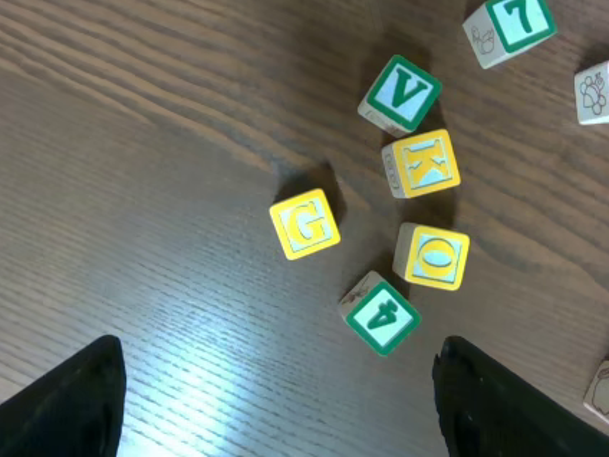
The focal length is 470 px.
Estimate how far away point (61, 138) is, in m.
0.274
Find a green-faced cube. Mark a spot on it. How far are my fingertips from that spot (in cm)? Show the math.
Where the fingertips would meet: pixel (271, 364), depth ~ 9.5 cm
Green-faced cube: pixel (402, 95), depth ~ 24.1 cm
Ahead = object depth - fingertip depth = 24.1 - 9.5 = 14.6 cm
Right of the fingertips ~ 6.6 cm
Down from the fingertips ~ -8.7 cm
Straight-line distance = sqrt(ahead**2 + right**2 + down**2) = sqrt(14.6**2 + 6.6**2 + (-8.7)**2) = 18.2 cm
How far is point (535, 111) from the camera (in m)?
0.269
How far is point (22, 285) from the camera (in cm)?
27.6
